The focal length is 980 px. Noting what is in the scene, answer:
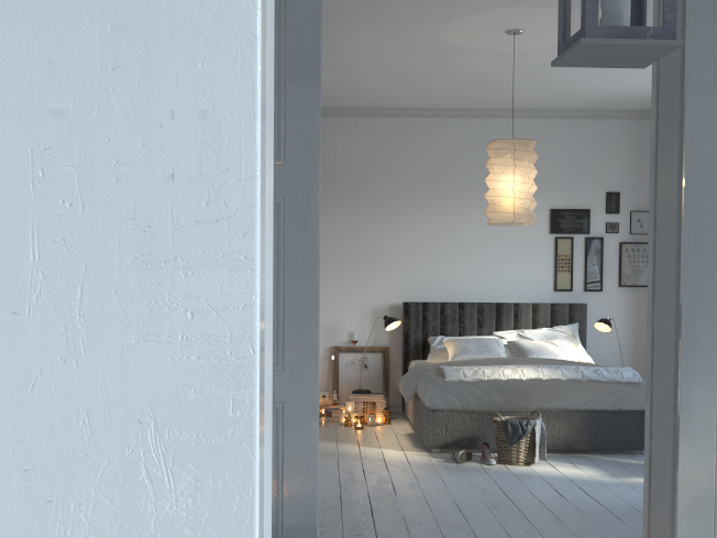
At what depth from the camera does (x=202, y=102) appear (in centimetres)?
39

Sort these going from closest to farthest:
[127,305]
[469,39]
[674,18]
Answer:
1. [127,305]
2. [674,18]
3. [469,39]

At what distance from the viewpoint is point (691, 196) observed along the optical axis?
136 inches

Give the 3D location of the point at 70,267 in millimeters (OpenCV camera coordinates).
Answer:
(-114, 0, 384)

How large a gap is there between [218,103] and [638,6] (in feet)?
6.53

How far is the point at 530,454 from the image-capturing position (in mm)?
6479

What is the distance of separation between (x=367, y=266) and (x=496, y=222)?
9.69ft

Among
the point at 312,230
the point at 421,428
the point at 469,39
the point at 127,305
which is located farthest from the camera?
the point at 421,428

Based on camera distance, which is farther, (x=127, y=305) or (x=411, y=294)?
(x=411, y=294)

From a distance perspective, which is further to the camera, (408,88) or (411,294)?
(411,294)

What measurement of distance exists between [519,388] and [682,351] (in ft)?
11.5

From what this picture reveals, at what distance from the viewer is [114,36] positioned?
0.39 metres

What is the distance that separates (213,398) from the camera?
15.2 inches

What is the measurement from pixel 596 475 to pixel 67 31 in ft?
20.1

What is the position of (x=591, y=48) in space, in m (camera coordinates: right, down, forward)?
(0.51, -0.49, 2.21)

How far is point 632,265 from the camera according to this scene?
9161 mm

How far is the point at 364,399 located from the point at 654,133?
5.20m

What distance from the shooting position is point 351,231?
9.09 meters

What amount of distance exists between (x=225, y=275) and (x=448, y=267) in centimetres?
877

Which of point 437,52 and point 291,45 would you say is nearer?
point 291,45

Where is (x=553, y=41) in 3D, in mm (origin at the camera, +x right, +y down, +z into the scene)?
(1293, -1507, 6623)

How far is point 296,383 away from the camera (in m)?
3.39

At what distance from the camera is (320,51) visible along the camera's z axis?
11.2 ft
